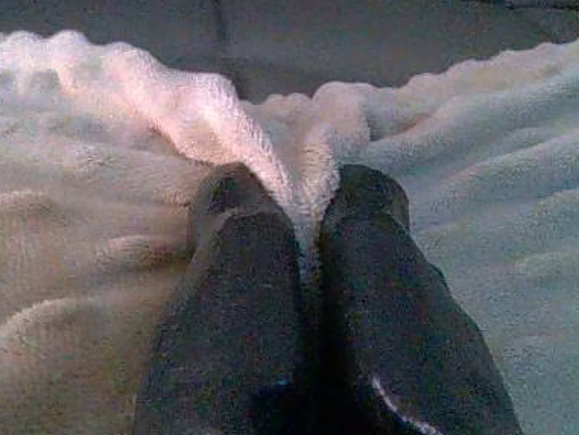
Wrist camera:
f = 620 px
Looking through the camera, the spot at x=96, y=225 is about 100 millimetres away.
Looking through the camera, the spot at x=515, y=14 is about 1052 millimetres away.
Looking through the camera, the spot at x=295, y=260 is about 72 millimetres away.
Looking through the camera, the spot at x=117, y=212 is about 105 millimetres away.
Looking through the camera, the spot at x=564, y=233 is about 114 millimetres away.
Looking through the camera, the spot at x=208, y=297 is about 65 millimetres away.
